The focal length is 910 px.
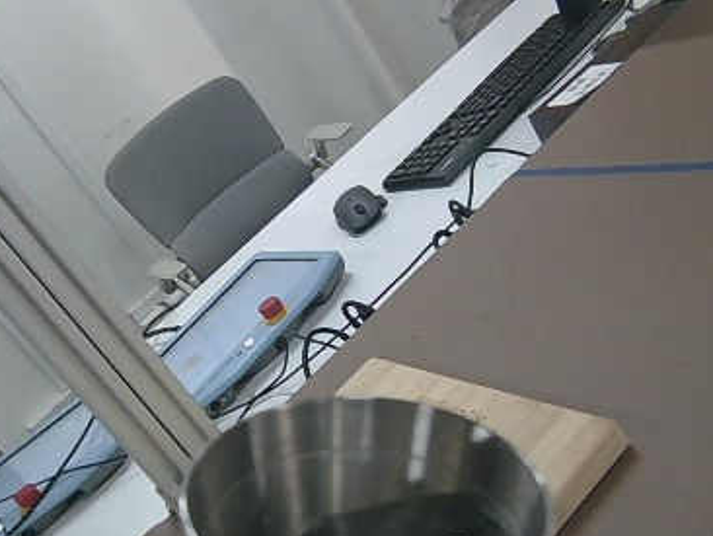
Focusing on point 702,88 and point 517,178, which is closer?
point 702,88

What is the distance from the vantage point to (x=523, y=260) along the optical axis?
717 millimetres

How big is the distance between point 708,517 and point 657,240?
0.25 m

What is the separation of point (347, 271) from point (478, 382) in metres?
0.53

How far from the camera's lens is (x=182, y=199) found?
7.060 feet

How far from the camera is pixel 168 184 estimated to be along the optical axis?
213.8cm

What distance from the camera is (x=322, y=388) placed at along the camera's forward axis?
28.25 inches

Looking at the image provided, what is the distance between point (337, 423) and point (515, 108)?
3.515 feet

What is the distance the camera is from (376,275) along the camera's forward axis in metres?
1.08

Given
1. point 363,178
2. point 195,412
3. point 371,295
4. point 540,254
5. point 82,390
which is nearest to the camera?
point 82,390

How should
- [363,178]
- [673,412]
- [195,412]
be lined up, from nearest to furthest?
1. [673,412]
2. [195,412]
3. [363,178]

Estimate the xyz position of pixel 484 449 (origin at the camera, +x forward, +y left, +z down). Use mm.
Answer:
(215, -30, 43)

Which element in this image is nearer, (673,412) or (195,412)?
(673,412)

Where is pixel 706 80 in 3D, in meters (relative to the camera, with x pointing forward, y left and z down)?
(0.796, -0.294, -0.158)

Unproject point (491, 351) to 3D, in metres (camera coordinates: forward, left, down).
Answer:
(0.637, -0.094, 0.058)

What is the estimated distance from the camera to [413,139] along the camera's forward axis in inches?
55.19

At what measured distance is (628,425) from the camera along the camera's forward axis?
50.8 cm

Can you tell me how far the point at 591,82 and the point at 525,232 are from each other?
1.124 ft

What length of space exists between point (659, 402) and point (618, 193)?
0.827 ft

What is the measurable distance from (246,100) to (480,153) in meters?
1.15

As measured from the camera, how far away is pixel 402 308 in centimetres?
75.9

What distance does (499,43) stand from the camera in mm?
1552

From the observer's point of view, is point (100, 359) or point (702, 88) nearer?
point (100, 359)
